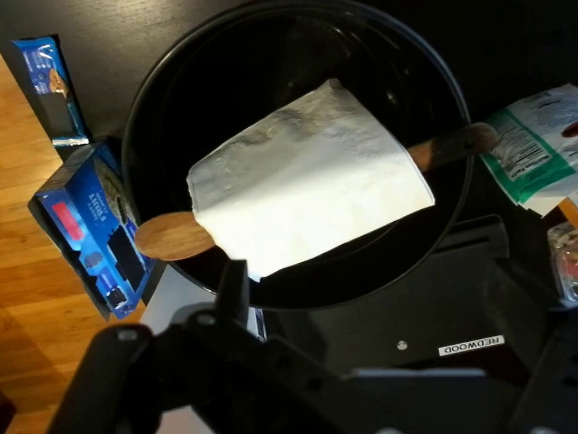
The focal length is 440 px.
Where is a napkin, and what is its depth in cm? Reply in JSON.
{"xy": [310, 184], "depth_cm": 32.6}
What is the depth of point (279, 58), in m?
0.563
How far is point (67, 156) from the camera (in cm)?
63.3
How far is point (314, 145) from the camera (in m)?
0.349
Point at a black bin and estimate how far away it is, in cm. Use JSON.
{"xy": [186, 105], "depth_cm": 41.3}
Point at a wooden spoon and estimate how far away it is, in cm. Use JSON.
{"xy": [174, 236], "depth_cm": 36.9}
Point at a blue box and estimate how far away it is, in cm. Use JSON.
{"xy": [91, 232], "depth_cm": 54.7}
